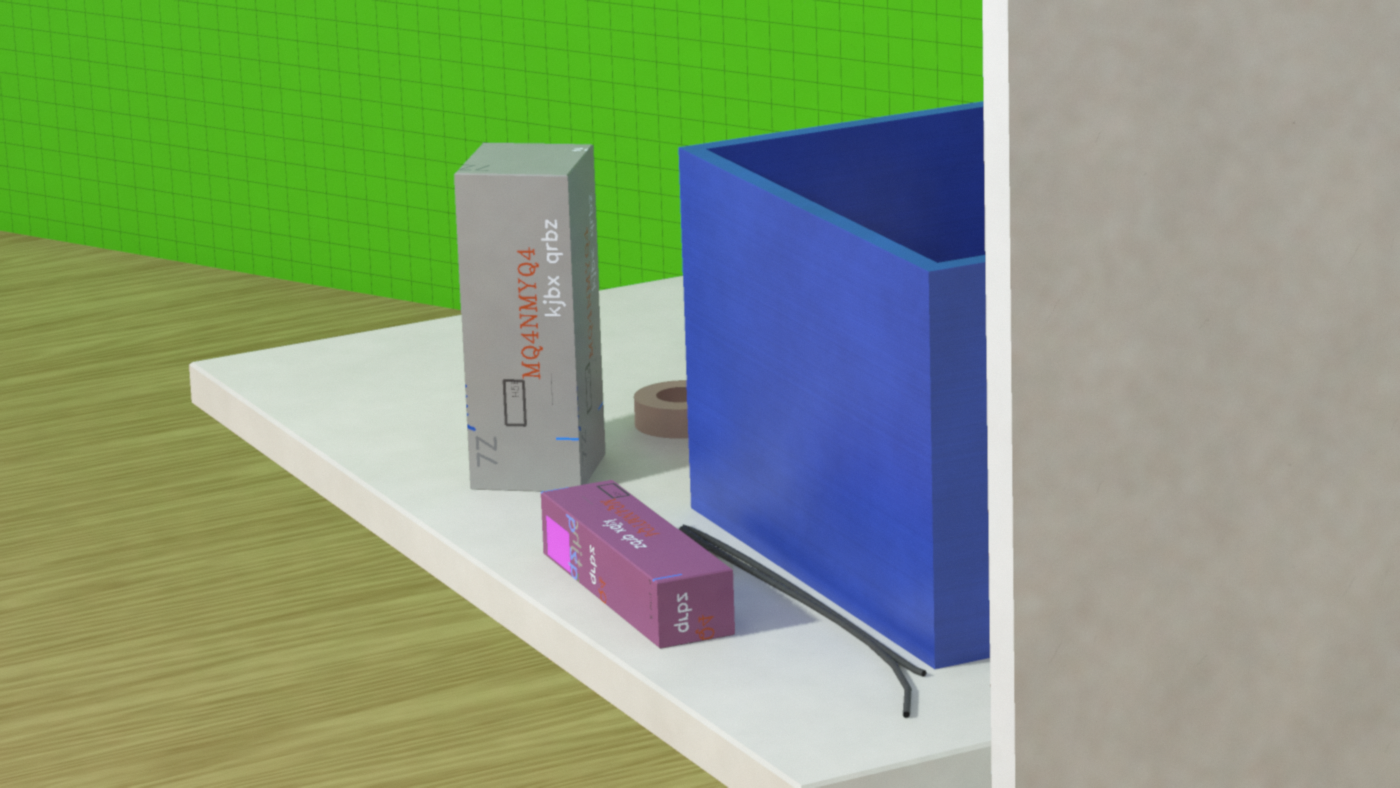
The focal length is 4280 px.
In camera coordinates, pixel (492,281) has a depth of 8 feet.
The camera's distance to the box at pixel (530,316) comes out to 8 feet.
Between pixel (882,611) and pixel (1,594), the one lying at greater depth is pixel (1,594).
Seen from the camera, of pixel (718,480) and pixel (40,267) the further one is pixel (40,267).
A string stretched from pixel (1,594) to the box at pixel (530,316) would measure 7 feet.
